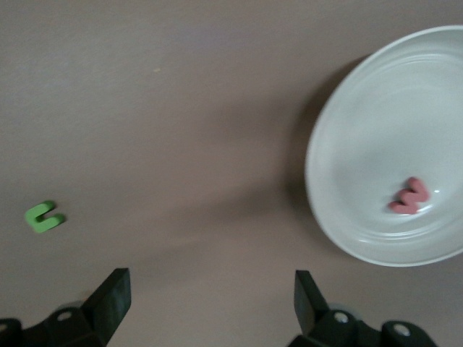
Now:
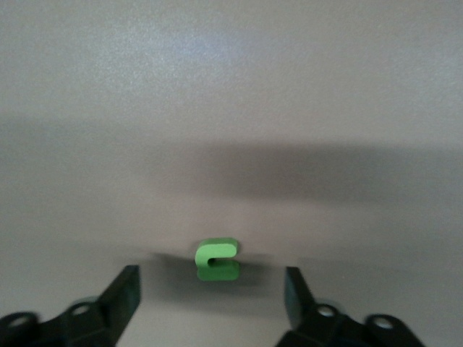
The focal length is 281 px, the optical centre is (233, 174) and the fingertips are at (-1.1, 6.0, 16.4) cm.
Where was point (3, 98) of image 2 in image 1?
out of view
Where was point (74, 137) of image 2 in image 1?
out of view
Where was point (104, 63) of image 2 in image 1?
out of view
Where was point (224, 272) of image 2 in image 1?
[48, 223]
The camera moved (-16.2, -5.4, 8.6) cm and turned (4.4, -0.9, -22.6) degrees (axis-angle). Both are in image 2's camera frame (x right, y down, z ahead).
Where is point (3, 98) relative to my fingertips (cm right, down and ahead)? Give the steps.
In image 1: out of view, so can't triangulate
Depth: about 15.5 cm
Right of the camera: about -12.9 cm
Down from the camera: about -4.2 cm
Offset = (right, down, depth) - fingertips = (-12.9, -4.2, 15.5) - (-1.1, 6.0, 16.4) = (-11.8, -10.2, -0.9) cm
Would the fingertips close on that exact spot? no
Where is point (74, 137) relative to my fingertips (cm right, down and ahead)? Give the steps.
In image 1: out of view, so can't triangulate
Depth: about 15.7 cm
Right of the camera = (x - centre x) * depth / focal length = (74 - 233) * 15.7 / 281 = -8.9 cm
Down from the camera = (y - centre y) * depth / focal length = (137 - 174) * 15.7 / 281 = -2.1 cm
Offset = (right, down, depth) - fingertips = (-8.9, -2.1, 15.7) - (-1.1, 6.0, 16.4) = (-7.8, -8.1, -0.7) cm
Would the fingertips close on that exact spot? no
